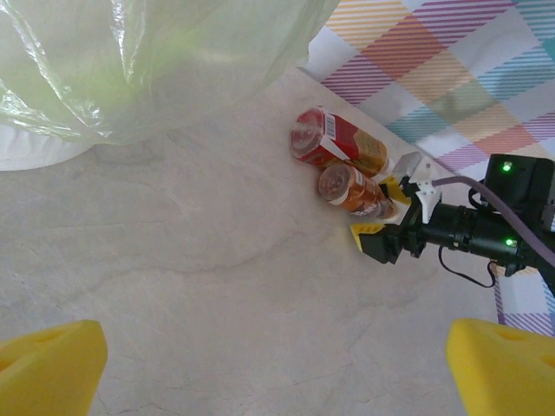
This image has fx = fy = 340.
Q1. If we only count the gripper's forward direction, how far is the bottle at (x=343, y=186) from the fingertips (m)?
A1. 0.349 m

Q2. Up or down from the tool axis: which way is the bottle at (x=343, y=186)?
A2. Down

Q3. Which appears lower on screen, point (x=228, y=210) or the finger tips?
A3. The finger tips

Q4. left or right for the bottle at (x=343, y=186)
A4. Right

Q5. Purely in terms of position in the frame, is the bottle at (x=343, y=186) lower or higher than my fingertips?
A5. Higher

